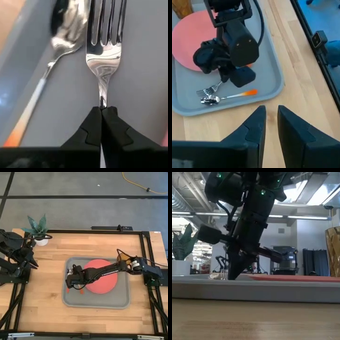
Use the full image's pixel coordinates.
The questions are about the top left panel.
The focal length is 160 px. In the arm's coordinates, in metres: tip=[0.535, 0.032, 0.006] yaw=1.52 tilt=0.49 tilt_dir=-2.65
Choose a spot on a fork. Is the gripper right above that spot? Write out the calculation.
Fork: at (105, 43)
Going straight down, the gripper lands at: (104, 111)
Error right in the image ~ 0.001 m
Error up in the image ~ 0.050 m
Image right, in the arm's axes = (cos(yaw), sin(yaw)) = (cos(1.52), sin(1.52)) = (0.051, 0.999)
Image up, in the arm's axes = (-sin(yaw), cos(yaw)) = (-0.999, 0.051)
Move = error right * image right + error up * image up = 0.001 * (0.051, 0.999) + 0.050 * (-0.999, 0.051) = (-0.050, 0.004) m
New position = tip + move = (0.535, 0.032) + (-0.050, 0.004) = (0.485, 0.036) m
Length of the move = sqrt((-0.050)**2 + 0.004**2) = 0.050 m
Lined up (within 0.02 m)? 0.050 >= 0.02, so no
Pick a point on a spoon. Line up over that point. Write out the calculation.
Spoon: at (60, 33)
Going straight down, the gripper lands at: (104, 111)
Error right in the image ~ -0.034 m
Error up in the image ~ 0.060 m
Image right, in the arm's axes = (cos(yaw), sin(yaw)) = (cos(1.52), sin(1.52)) = (0.051, 0.999)
Image up, in the arm's axes = (-sin(yaw), cos(yaw)) = (-0.999, 0.051)
Move = error right * image right + error up * image up = -0.034 * (0.051, 0.999) + 0.060 * (-0.999, 0.051) = (-0.062, -0.031) m
New position = tip + move = (0.535, 0.032) + (-0.062, -0.031) = (0.473, 0.001) m
Length of the move = sqrt((-0.062)**2 + (-0.031)**2) = 0.069 m
Already lined up (within 0.02 m)? 0.069 >= 0.02, so no
